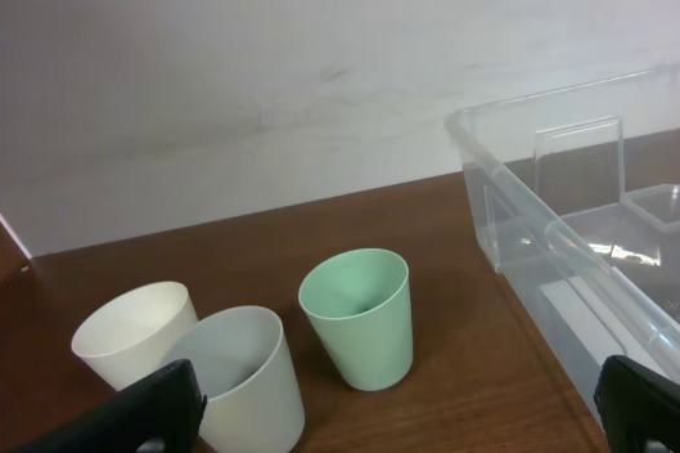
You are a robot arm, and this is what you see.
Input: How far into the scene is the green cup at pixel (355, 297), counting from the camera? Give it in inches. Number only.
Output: 13.3
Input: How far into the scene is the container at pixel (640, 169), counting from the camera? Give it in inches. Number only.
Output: 17.8
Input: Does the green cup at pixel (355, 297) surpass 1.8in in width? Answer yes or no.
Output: yes
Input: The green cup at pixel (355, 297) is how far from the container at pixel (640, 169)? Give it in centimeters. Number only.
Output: 34.0
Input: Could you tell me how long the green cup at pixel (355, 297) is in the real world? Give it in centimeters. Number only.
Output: 10.3
